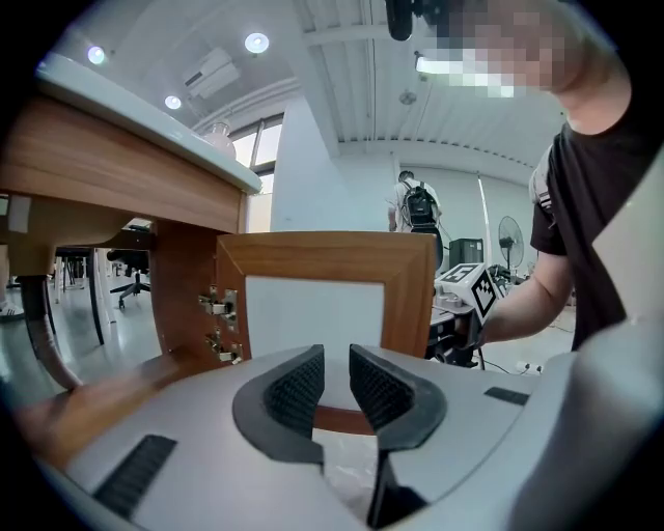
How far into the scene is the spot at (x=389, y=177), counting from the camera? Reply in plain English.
Depth: 242 cm.
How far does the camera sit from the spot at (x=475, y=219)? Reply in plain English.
Its depth is about 229 cm.
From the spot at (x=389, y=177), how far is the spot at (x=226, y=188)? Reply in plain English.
Close to 289 cm.
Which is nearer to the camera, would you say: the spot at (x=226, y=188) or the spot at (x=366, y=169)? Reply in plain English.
The spot at (x=226, y=188) is the nearer one.
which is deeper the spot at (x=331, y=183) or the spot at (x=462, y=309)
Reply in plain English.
The spot at (x=331, y=183) is deeper.
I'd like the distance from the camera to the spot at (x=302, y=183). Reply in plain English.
Its depth is about 271 cm.
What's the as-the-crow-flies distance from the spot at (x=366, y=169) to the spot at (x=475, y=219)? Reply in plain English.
The distance is about 225 cm.
